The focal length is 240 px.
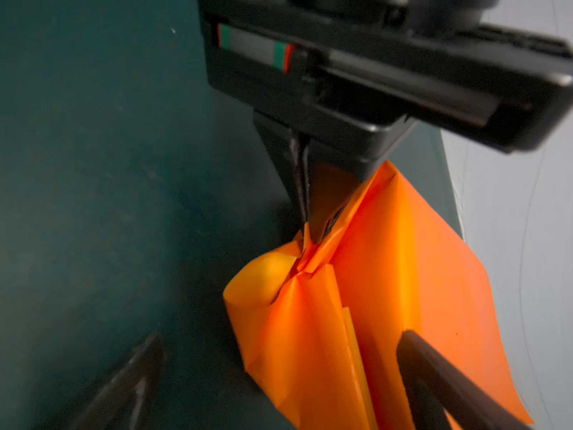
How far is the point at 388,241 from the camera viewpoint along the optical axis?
0.409ft

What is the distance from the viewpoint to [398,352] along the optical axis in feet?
0.300

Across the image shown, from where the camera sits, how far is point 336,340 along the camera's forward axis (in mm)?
110

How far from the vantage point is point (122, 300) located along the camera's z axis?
111 millimetres

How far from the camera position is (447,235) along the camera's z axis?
0.545 feet

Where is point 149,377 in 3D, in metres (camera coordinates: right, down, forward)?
(-0.052, 0.057, 0.088)

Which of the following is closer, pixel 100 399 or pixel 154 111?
pixel 100 399

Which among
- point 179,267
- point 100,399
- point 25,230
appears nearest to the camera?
point 100,399

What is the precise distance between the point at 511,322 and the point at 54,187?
0.672 metres

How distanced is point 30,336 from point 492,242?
652 millimetres

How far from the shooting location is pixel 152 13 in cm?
14.7

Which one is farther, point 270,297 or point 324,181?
point 270,297

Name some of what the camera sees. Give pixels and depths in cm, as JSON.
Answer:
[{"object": "paper", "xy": [391, 297], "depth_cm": 11.5}]

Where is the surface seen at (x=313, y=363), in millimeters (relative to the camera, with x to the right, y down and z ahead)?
(13, 66, 116)

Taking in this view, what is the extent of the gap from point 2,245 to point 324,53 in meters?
0.134

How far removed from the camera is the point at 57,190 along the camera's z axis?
0.101 m

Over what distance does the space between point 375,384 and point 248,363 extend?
0.063 metres

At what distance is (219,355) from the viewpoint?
0.461ft
